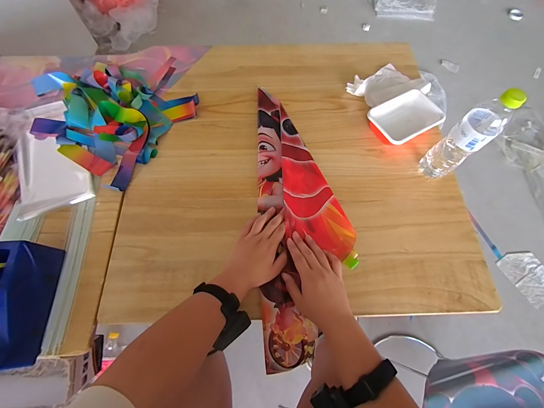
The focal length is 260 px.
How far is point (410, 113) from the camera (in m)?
0.618
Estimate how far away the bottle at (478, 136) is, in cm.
50.2
